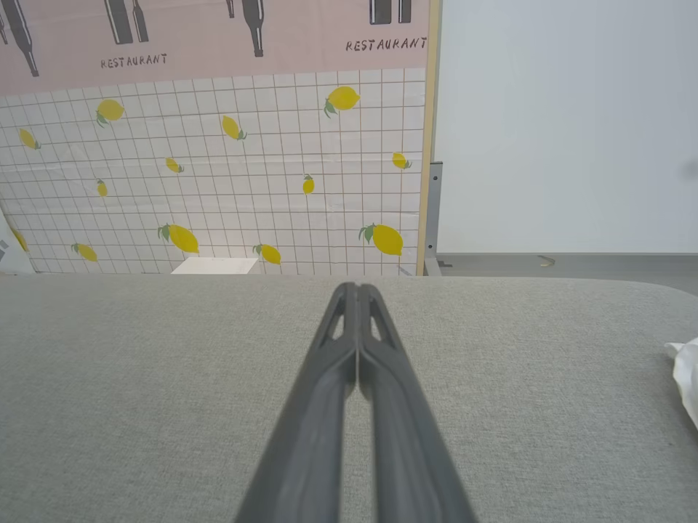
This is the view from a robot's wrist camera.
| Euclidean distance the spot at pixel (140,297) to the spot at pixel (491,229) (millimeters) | 963 |
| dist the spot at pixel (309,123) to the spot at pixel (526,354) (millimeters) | 720 |
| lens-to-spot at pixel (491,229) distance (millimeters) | 1098 |
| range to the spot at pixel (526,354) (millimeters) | 325 |
